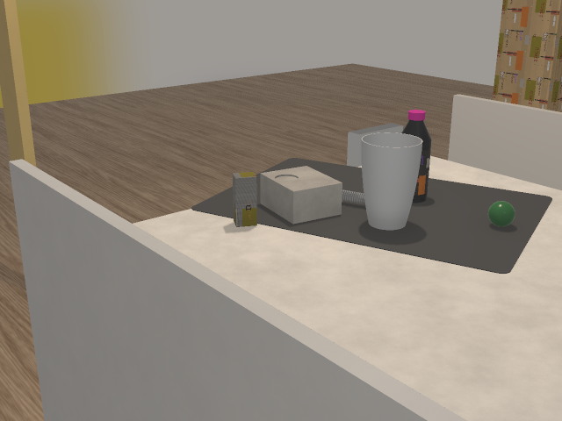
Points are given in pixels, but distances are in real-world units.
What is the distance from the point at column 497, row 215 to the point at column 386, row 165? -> 207 mm
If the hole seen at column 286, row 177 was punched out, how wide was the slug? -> 41 mm
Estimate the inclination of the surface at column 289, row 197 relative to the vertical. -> 0°
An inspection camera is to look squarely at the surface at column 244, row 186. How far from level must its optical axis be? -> 0°
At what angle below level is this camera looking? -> 20°
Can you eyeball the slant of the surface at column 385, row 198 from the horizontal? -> 81°
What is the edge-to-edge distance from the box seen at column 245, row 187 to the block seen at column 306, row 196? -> 48 mm
